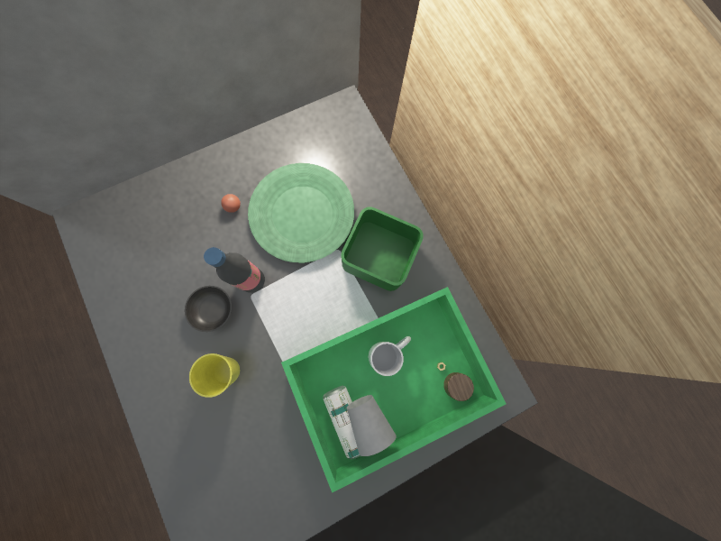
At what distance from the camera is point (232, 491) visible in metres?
0.695

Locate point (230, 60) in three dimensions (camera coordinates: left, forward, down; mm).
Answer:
(258, 665, -415)

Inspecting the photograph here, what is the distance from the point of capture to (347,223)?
801 mm

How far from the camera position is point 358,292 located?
786 millimetres

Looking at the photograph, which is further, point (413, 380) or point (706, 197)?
point (413, 380)

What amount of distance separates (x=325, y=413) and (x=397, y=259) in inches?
15.02

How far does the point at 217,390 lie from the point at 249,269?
10.03 inches

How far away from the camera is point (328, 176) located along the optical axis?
0.824 m

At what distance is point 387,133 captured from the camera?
1743 millimetres

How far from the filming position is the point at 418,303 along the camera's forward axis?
0.710 m

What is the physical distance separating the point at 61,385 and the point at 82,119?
1360 mm

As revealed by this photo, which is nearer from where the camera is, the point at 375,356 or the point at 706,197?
the point at 706,197

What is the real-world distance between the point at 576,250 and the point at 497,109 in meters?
0.335

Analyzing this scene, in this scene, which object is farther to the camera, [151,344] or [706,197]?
[151,344]

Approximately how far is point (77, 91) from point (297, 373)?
65.6 cm

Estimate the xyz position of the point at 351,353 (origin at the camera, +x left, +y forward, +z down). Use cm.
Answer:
(1.9, 75.5, 18.7)

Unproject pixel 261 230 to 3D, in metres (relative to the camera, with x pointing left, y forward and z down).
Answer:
(0.233, 0.794, -0.095)

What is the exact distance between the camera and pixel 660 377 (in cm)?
154.1

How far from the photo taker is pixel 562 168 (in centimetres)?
62.1

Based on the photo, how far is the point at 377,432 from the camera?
619 mm

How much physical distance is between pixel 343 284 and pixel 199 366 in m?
0.346
